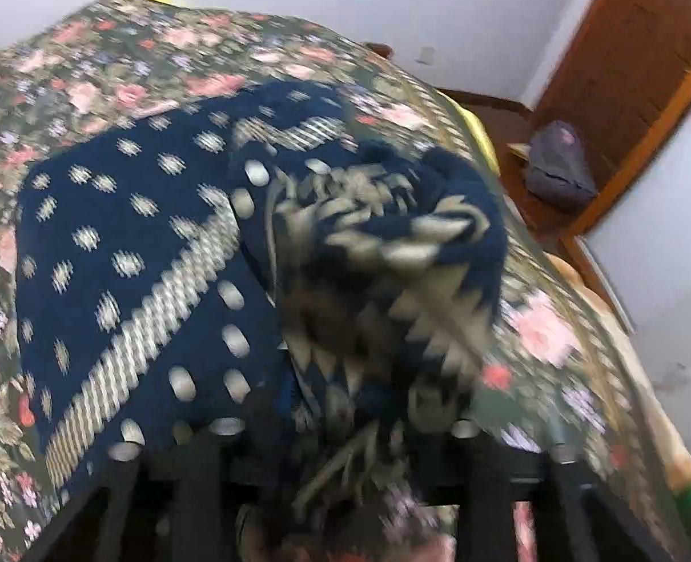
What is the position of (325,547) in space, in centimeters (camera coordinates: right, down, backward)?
(-1.0, 13.2, -13.7)

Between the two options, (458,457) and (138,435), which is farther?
(138,435)

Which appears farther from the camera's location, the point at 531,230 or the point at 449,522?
the point at 531,230

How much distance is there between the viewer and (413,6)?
1166 millimetres

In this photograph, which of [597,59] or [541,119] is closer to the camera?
[597,59]

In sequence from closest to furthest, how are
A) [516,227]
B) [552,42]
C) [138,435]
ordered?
[138,435], [516,227], [552,42]

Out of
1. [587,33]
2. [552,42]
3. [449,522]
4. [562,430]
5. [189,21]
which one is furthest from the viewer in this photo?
[552,42]

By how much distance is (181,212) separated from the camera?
0.14 m

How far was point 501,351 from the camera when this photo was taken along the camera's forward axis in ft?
0.73

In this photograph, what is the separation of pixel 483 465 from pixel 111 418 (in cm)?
11.6

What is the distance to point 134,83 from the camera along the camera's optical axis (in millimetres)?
363

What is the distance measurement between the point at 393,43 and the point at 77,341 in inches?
66.08

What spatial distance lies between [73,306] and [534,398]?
10.39 inches

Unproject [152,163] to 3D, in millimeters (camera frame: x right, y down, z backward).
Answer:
(-94, -57, -146)

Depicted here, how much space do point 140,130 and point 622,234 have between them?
1.38 metres

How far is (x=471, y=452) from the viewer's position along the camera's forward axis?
70 mm

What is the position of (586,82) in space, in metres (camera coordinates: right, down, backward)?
(1.350, -1.100, -1.386)

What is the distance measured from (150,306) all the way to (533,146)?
5.645 ft

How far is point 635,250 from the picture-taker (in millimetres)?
930

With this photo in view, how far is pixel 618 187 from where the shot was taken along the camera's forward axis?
2.993 ft

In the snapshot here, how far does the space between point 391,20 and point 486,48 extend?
2.010 feet

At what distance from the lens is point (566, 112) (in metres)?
1.59

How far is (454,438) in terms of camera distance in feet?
0.26
